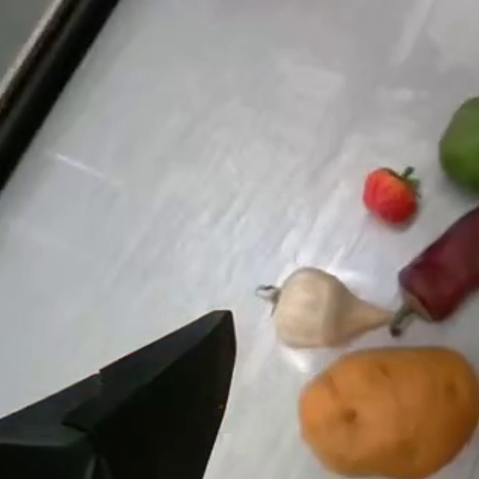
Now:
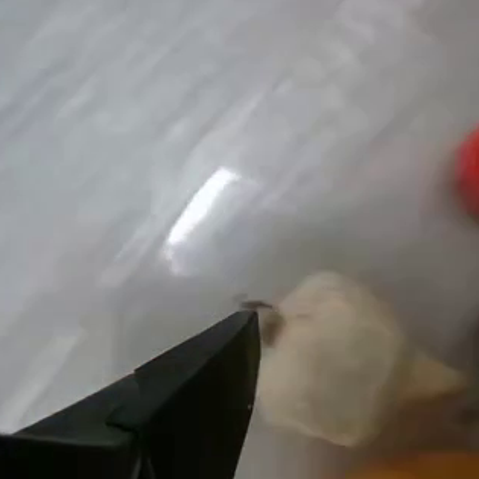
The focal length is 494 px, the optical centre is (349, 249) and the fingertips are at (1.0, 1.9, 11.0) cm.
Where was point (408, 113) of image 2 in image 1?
[340, 176]
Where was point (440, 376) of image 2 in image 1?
[371, 311]
